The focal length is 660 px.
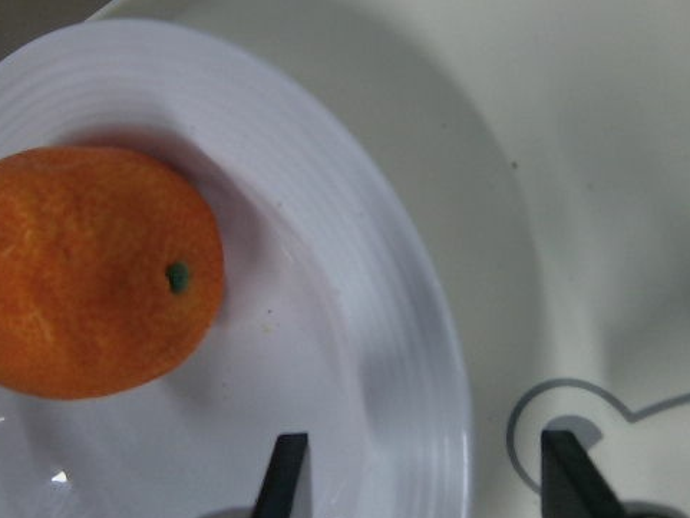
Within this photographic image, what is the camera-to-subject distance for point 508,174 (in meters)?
0.169

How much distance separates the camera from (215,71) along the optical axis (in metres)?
0.181

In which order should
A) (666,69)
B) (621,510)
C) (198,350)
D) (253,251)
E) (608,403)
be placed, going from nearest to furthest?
(621,510), (666,69), (608,403), (253,251), (198,350)

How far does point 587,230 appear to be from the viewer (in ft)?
0.531

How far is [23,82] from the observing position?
0.684 feet

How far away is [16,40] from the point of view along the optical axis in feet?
0.832

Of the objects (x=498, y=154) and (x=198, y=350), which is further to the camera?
(x=198, y=350)

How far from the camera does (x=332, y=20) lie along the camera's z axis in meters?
0.185

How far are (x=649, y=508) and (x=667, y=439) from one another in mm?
19

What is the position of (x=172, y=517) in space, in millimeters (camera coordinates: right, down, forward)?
(-62, 92, 247)

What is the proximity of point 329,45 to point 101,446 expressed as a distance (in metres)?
0.173

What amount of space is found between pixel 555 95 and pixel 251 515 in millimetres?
116

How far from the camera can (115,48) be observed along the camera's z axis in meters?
0.191

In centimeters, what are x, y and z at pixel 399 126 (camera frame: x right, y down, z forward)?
(1.5, -3.6, 18.1)

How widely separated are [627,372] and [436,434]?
2.01 inches

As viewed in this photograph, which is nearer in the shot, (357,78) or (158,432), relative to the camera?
(357,78)

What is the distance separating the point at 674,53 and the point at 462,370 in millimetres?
91

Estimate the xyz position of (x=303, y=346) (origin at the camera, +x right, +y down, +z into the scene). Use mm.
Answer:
(-13, 27, 209)

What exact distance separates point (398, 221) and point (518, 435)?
6.8 cm

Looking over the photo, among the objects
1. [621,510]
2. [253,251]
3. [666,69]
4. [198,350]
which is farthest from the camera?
[198,350]

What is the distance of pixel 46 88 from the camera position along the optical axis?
20.6cm

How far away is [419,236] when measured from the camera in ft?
0.602
